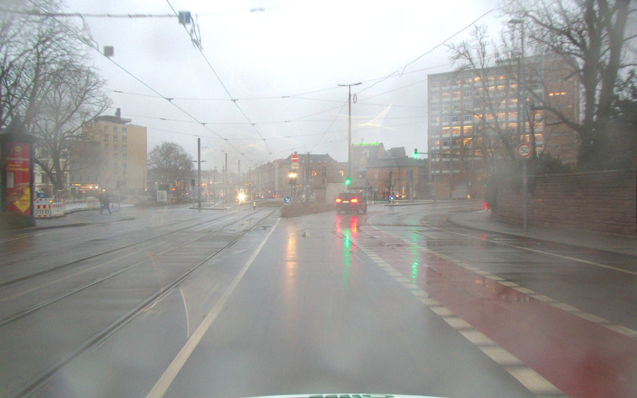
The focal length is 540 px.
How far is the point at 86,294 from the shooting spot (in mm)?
8186

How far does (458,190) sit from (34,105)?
66.1 feet

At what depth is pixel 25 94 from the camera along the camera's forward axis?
2460 cm

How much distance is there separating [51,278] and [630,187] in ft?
60.9

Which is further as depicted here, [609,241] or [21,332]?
[609,241]

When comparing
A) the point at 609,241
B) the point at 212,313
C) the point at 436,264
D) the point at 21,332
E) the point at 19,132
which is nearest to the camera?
the point at 21,332

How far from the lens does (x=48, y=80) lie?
25.8 metres

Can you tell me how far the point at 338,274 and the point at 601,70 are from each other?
777 inches

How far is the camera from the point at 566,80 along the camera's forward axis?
2604 centimetres

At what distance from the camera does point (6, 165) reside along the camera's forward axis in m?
26.1

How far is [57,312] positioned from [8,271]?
16.4 ft

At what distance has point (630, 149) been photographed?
71.1 ft

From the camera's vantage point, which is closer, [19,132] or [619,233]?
[619,233]

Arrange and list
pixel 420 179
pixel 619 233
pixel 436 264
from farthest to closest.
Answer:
pixel 420 179 > pixel 619 233 > pixel 436 264

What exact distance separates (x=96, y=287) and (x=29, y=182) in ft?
67.5

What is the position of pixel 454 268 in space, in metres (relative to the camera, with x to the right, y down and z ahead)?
(2.78, 1.49, 11.44)

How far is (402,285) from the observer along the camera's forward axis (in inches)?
363

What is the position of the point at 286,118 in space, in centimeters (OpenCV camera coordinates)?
(-282, -560, 4099)

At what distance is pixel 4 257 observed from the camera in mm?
25933

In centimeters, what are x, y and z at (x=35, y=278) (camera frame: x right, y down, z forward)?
(-516, 141, 958)

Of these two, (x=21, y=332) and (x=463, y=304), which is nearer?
(x=21, y=332)

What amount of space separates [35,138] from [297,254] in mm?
17524

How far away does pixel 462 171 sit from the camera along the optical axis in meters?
23.3
